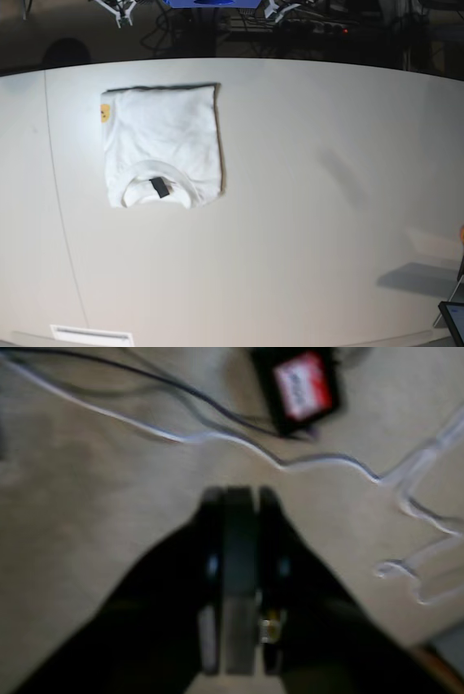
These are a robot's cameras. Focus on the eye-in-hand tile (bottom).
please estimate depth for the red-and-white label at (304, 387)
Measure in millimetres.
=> Looks like 576 mm.
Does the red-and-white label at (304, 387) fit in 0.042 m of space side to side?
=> no
